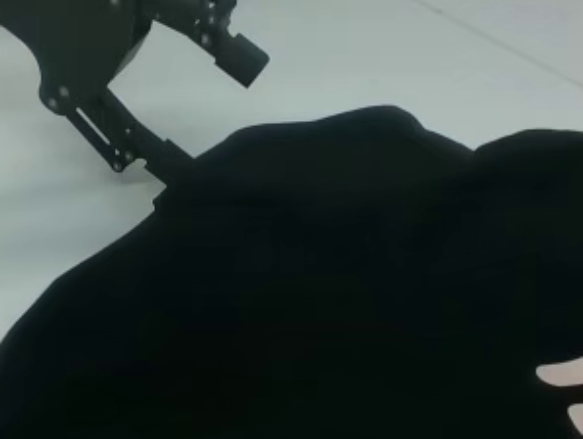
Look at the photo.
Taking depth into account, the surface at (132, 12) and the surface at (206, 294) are 11.9 cm apart.
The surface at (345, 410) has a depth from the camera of 40.6 cm.
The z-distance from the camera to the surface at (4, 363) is 42.5 cm.
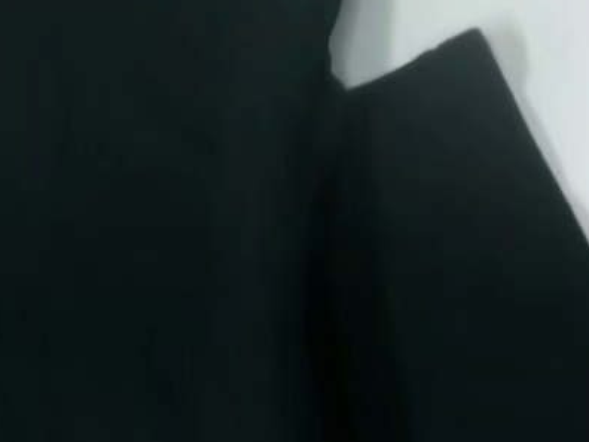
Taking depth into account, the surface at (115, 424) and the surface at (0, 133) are 11.2 cm apart.
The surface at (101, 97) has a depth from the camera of 28.8 cm.
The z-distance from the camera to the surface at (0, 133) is 30.1 cm.
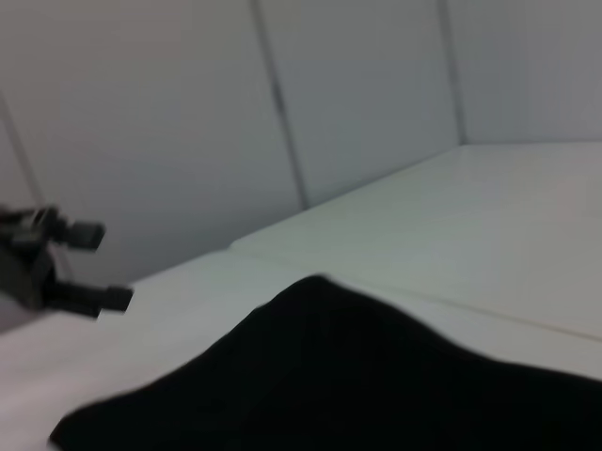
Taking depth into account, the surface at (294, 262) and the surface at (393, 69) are 50.9 cm apart.
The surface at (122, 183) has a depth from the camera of 81.1 cm.
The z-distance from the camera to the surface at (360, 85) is 102.0 cm.
